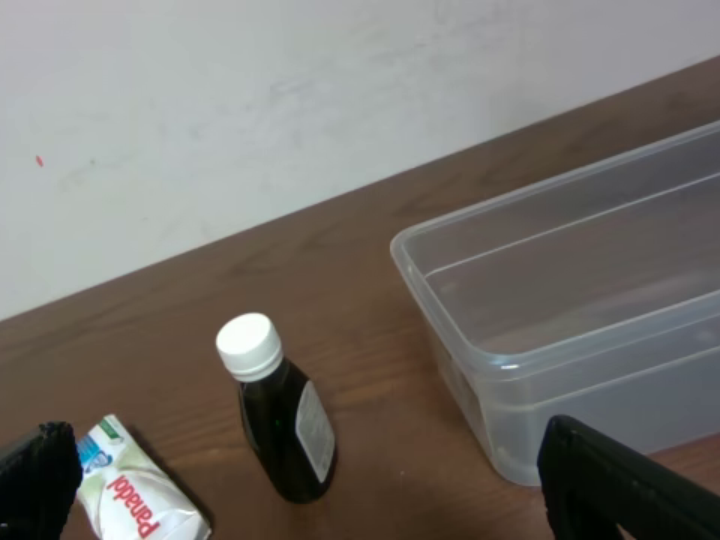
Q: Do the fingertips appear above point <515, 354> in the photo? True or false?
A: False
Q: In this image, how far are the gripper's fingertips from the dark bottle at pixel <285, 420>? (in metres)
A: About 0.161 metres
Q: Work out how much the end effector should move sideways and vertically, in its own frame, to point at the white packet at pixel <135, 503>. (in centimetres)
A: 9.2 centimetres to the left and 16.8 centimetres down
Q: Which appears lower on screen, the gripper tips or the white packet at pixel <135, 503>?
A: The white packet at pixel <135, 503>
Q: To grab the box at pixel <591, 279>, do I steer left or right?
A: Right
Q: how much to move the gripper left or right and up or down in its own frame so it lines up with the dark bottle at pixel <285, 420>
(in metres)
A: 0.005 metres to the left and 0.107 metres down
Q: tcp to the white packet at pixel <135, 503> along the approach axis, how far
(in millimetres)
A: About 119 millimetres
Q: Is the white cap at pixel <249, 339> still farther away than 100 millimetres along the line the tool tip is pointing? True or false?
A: True
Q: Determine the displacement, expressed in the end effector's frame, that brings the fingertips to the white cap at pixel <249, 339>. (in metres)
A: 0.023 metres to the left, 0.062 metres down and 0.127 metres forward
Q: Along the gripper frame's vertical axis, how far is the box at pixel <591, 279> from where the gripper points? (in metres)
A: 0.081 metres down
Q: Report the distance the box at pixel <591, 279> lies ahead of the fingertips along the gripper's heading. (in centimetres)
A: About 22.9 centimetres
